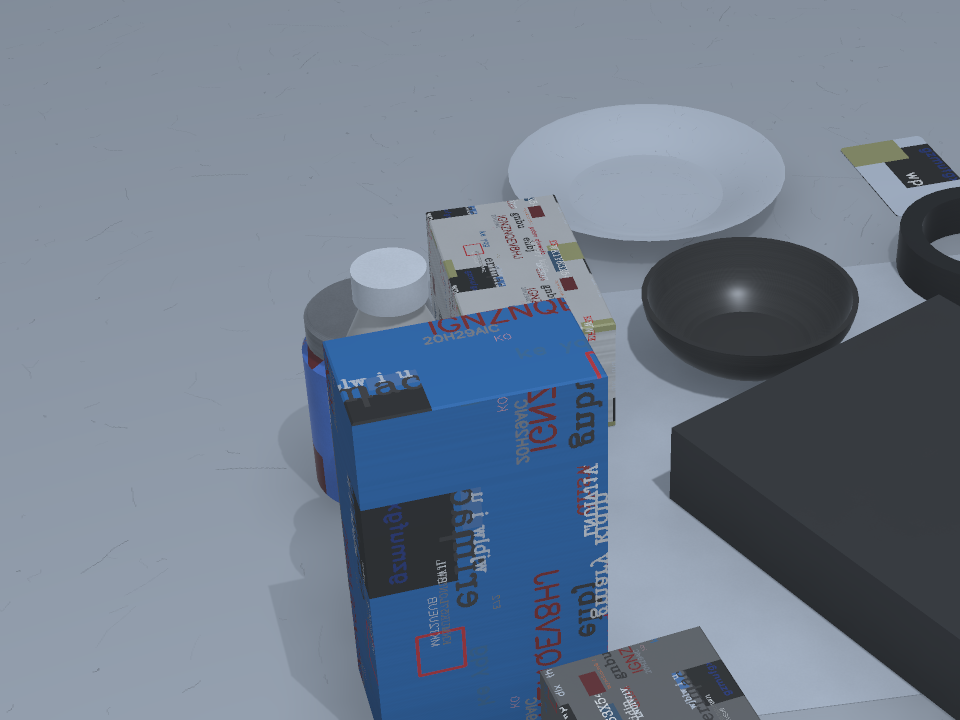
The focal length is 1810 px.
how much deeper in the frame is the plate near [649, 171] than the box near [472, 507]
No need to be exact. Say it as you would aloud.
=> Forty-four centimetres.
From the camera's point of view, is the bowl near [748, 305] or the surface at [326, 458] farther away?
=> The bowl near [748, 305].
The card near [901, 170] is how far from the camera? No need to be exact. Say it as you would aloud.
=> One hundred ten centimetres.
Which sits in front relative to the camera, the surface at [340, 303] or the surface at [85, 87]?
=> The surface at [340, 303].
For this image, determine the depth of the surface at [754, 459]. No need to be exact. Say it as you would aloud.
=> Eighty-one centimetres.
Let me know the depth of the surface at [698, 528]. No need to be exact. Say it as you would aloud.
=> Eighty-four centimetres.
